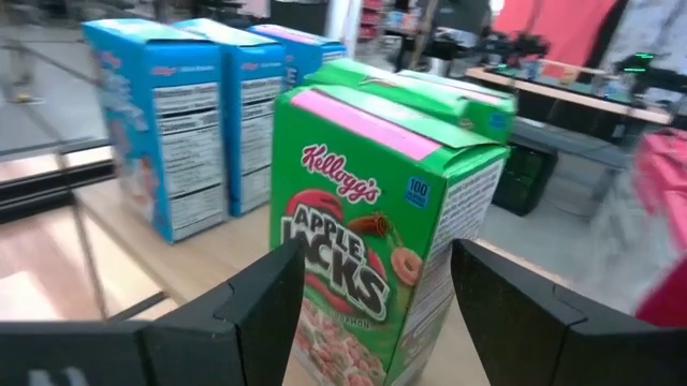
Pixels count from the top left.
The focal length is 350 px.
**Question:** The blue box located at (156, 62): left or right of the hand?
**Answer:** Hmm, left.

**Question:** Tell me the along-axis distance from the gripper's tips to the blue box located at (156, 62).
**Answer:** I'd say 92 millimetres.

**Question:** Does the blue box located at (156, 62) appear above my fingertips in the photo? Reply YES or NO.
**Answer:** YES.

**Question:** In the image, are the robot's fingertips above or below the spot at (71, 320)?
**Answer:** The robot's fingertips appear above the spot at (71, 320) in the image.

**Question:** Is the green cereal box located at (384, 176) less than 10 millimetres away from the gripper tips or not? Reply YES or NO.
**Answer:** NO

